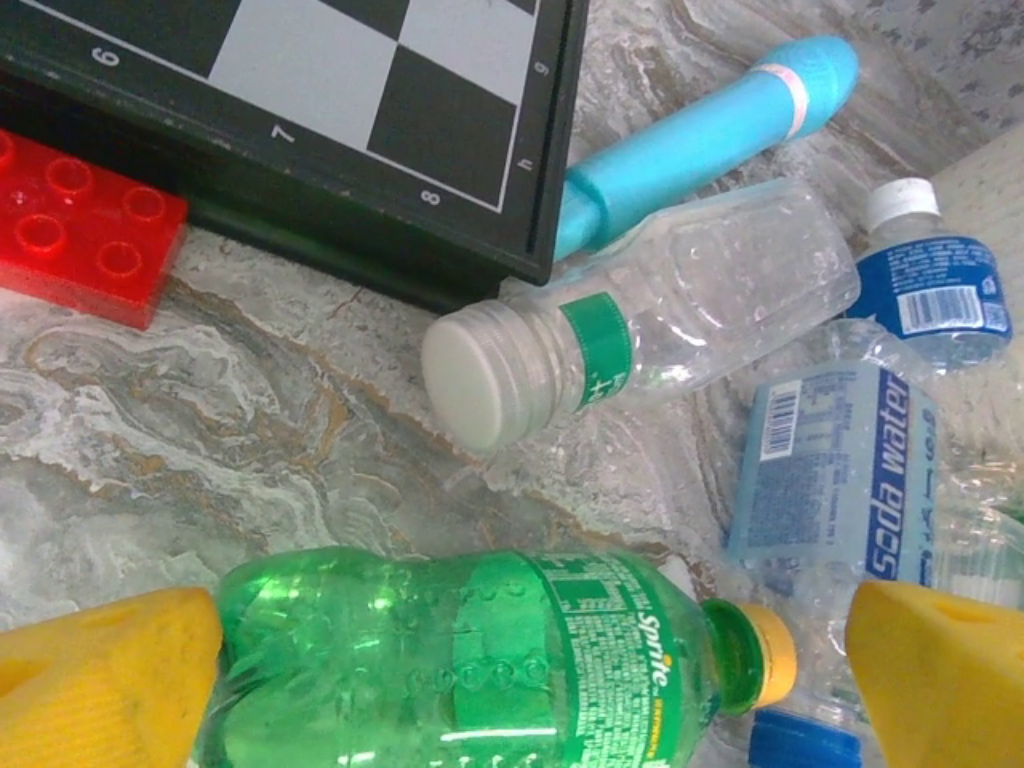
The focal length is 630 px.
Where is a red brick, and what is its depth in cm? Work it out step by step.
Position in the image: (80, 224)
Edges: (47, 300), (98, 167)
Span in the image = √((98 - 47)² + (300 - 167)²) = 142 px
True span ≈ 3.5 cm
Distance from the camera = focal length · true span / span in the image = 630 · 3.5 / 142 = 15.5 cm
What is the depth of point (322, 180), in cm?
15.4
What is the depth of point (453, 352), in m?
0.167
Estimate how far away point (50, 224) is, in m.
0.142
